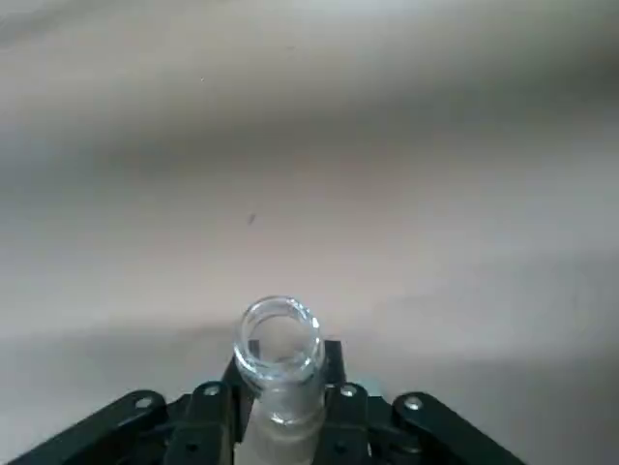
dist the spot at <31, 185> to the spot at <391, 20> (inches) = 12.1
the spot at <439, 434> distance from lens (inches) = 3.5
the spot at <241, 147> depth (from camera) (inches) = 9.9
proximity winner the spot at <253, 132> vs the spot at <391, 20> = spot at <253, 132>
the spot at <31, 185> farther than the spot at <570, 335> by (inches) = 3.2
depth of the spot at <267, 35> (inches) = 12.8
